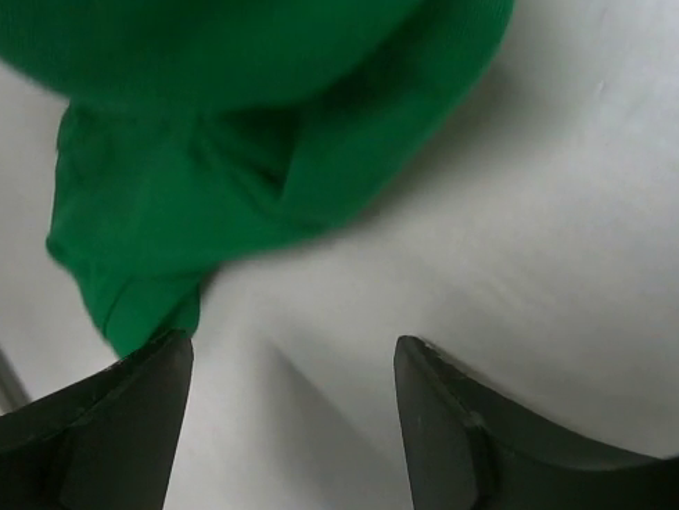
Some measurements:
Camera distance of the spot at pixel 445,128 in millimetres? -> Around 141 millimetres
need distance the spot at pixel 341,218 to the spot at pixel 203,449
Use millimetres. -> Around 116 millimetres
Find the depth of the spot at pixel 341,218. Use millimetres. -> Around 143 millimetres
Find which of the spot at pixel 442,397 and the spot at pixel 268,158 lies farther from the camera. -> The spot at pixel 268,158
